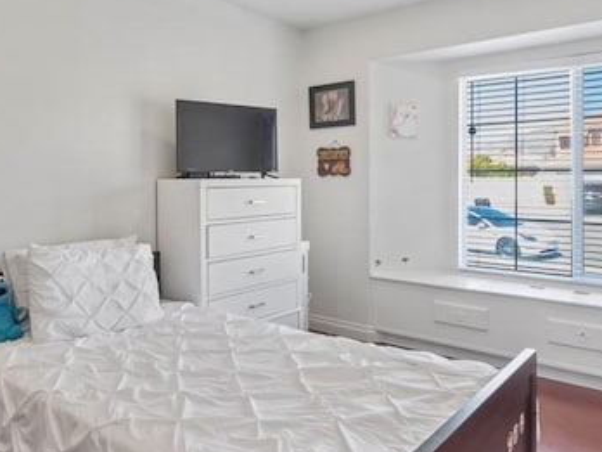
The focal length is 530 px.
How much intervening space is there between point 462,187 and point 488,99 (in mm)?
724

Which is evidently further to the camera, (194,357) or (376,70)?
(376,70)

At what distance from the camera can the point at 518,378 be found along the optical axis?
5.95ft

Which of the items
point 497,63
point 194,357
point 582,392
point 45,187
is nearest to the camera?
point 194,357

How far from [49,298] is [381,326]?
2.62m

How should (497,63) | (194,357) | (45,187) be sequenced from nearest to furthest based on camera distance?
(194,357), (45,187), (497,63)

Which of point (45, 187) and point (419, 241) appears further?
point (419, 241)

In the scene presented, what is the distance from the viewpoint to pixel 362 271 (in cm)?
423

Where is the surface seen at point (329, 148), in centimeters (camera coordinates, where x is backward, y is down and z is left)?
(-431, -64, -23)

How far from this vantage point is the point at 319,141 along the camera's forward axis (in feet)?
14.4

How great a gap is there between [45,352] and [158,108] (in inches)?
68.8

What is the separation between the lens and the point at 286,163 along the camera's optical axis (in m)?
4.45

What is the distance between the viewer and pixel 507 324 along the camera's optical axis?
3.63 m

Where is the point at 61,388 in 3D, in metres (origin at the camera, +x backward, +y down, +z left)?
(-1.76, 0.54, 0.80)

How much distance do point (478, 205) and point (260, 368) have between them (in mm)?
2901

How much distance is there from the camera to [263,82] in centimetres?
411

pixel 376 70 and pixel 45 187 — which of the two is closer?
pixel 45 187

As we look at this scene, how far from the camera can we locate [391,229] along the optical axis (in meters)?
4.30

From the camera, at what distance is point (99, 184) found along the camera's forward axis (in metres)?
2.98

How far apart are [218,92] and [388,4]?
1.40 meters

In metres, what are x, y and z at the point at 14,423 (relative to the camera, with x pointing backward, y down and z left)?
(-1.82, 0.68, 0.99)

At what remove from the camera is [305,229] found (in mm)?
4529

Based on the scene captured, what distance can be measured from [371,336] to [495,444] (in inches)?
101
